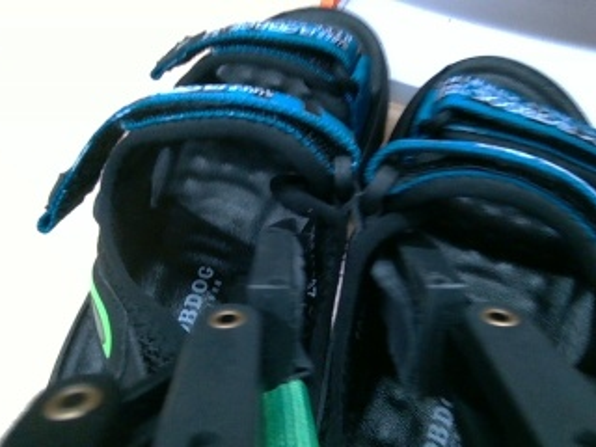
**The spot at (436, 380) from the spot at (19, 47), distance, in meters? Just the number.**
0.264

**From the camera's point of view, how much farther is the spot at (17, 32) than the spot at (436, 380), in meters? Just the number.**
0.154

**hey which is further back, the spot at (429, 272) or the spot at (330, 256)**
spot at (330, 256)

**How far away from the viewer does the spot at (19, 47) sit, in meters? Just the number.**
0.224

